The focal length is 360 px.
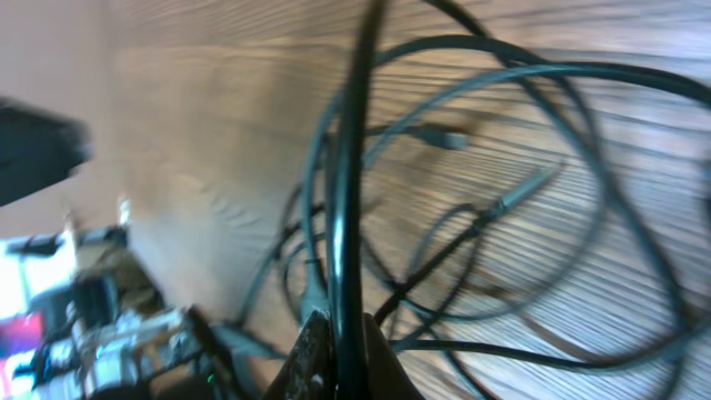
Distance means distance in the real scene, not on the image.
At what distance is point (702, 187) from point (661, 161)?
0.01m

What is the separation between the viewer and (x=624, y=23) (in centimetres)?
13.4

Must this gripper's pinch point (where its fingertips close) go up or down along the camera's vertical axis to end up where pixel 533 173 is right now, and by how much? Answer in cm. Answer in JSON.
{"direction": "up", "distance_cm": 4.6}

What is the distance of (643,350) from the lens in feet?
0.46

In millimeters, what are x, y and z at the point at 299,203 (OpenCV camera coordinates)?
(-45, 4, 304)

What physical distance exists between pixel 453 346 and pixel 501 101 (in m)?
0.14

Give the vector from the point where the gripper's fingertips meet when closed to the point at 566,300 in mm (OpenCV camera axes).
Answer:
(96, 11, 66)

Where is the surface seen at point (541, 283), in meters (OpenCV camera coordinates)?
(0.088, 0.040, 0.168)

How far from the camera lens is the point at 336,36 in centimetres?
24.8

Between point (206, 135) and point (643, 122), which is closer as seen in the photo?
point (643, 122)

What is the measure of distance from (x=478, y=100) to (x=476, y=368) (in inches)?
5.69

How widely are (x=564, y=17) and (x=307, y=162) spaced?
0.19 m

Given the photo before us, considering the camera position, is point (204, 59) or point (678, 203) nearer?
point (678, 203)

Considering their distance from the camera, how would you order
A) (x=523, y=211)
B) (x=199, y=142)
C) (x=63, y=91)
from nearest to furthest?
(x=523, y=211) < (x=199, y=142) < (x=63, y=91)

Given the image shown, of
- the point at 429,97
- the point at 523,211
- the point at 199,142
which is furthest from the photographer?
the point at 199,142

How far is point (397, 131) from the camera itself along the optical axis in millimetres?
219

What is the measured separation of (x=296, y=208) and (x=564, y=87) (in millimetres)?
217

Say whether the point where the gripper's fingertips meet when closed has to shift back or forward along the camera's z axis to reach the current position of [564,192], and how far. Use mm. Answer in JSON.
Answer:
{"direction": "forward", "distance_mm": 61}

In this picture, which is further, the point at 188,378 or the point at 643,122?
the point at 188,378

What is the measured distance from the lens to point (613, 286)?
5.77 inches

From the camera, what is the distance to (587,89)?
0.14 m

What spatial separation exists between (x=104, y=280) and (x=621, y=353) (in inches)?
145.82

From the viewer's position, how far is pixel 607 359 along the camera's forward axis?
0.15 m

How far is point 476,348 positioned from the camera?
197 mm

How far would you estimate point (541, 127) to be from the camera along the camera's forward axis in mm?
159

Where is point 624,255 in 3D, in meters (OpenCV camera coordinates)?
(0.109, 0.023, 0.142)

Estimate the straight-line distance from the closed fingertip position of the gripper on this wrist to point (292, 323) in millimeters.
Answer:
262
